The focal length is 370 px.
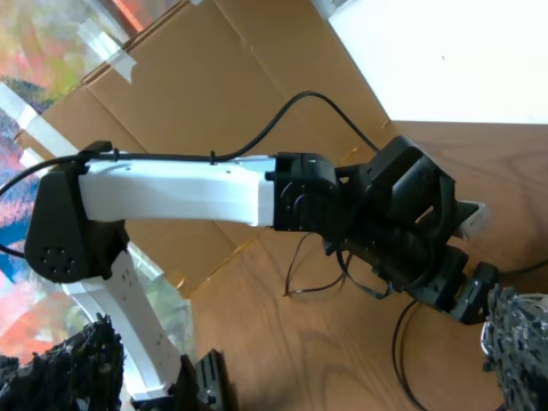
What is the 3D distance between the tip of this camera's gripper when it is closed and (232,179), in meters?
0.24

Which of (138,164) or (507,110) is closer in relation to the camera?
(138,164)

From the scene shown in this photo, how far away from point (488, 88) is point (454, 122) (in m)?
0.16

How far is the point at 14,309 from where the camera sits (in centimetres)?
99.8

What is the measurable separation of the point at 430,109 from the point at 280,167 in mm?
699

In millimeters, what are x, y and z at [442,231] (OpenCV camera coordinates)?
(171, 26, 368)

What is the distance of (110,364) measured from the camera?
0.311ft

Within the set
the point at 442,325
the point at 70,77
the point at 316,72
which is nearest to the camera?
the point at 442,325

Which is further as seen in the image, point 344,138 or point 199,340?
point 344,138

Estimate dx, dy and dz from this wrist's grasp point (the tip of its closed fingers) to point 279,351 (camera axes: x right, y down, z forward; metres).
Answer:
(0.006, 0.218, 0.548)

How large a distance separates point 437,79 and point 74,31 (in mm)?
838

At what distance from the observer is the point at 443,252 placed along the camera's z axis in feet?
1.25

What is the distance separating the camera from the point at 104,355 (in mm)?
92

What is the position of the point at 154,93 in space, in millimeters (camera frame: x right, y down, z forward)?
(-299, -283, 941)

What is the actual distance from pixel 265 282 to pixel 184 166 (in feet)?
1.85

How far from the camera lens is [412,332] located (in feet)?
1.62

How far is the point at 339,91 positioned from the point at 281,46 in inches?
8.15

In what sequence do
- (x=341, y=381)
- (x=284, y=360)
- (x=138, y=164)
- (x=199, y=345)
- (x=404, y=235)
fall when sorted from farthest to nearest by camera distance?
(x=199, y=345) → (x=284, y=360) → (x=341, y=381) → (x=404, y=235) → (x=138, y=164)

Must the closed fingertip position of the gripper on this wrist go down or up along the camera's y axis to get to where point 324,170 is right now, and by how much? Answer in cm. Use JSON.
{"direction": "up", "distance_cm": 6.7}

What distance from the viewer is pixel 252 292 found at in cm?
85.8

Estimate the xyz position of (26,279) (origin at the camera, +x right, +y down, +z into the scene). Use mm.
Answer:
(-642, 192, 985)

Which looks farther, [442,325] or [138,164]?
[442,325]

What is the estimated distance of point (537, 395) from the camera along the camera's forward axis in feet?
0.22

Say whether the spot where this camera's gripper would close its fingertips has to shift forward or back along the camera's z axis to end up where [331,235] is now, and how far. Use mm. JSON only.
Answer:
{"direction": "forward", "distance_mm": 248}

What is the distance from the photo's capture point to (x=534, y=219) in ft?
1.63

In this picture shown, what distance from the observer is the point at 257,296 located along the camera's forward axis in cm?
83.3

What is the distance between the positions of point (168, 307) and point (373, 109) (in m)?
0.84
